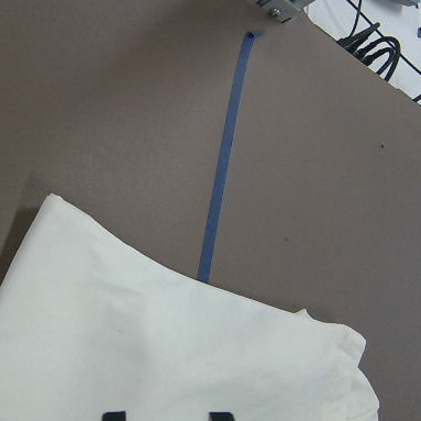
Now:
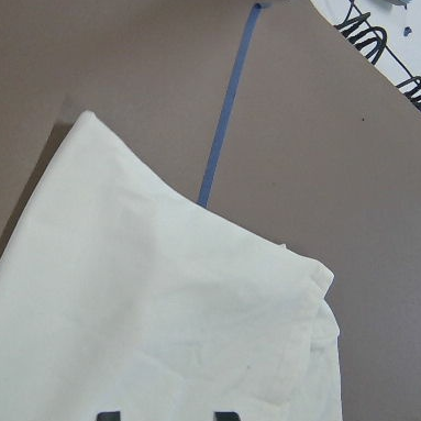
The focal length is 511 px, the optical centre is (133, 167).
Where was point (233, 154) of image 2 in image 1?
[236, 213]
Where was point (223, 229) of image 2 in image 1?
[231, 306]
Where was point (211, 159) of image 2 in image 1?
[210, 225]
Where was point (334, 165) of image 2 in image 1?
[355, 206]
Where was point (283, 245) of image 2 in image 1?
[302, 312]
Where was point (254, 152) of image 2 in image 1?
[260, 206]
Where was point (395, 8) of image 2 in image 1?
[405, 8]
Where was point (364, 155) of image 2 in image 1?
[388, 188]
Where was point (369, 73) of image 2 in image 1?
[384, 90]
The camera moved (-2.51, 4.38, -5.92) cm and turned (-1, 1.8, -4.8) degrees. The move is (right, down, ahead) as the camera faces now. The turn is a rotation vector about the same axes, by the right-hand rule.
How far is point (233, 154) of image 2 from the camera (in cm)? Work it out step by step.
Same point in image 1: (236, 213)
Lens distortion: small
Corrected for the turn = (236, 213) rotated by (1, -1.8, 4.8) degrees = (215, 212)
Parallax in y = 212 - 154 = 58 px
Pixels from centre = 212 - 167 = 45 px
Depth = (focal length × move down - pixels from centre × move ahead) / parallax = (511 × 4.38 - 45 × (-5.92)) / 58 = (2238.18 - (-266.4)) / 58 = 2504.58 / 58 = 43.2 cm
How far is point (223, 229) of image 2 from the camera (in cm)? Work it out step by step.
Same point in image 1: (231, 306)
Lens distortion: small
Corrected for the turn = (231, 306) rotated by (1, -1.8, 4.8) degrees = (203, 303)
Parallax in y = 303 - 229 = 74 px
Pixels from centre = 303 - 167 = 136 px
Depth = (focal length × move down - pixels from centre × move ahead) / parallax = (511 × 4.38 - 136 × (-5.92)) / 74 = (2238.18 - (-805.12)) / 74 = 3043.3 / 74 = 41.1 cm
